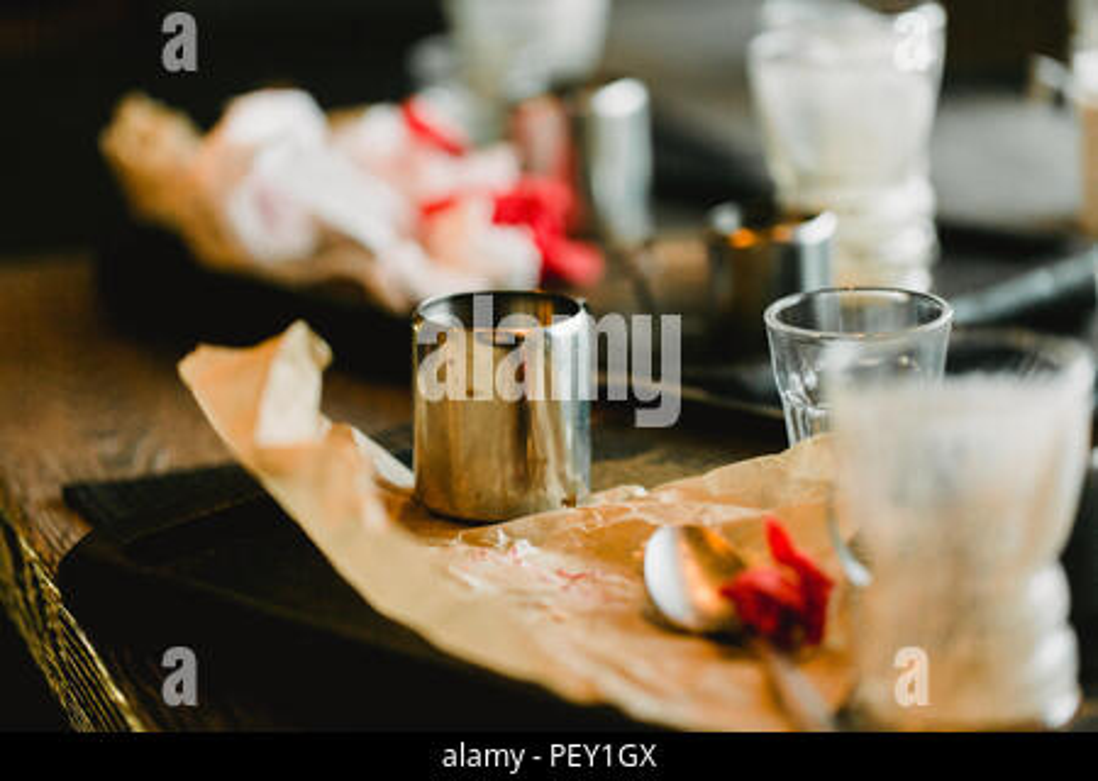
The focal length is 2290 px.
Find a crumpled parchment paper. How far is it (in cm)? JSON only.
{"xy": [523, 562], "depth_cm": 74.7}
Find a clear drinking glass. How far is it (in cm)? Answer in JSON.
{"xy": [850, 345], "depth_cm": 72.3}
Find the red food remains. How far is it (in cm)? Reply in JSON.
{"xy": [782, 594], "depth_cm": 68.4}
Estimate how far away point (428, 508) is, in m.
0.80
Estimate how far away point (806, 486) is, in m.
0.76
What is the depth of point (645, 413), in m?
0.91
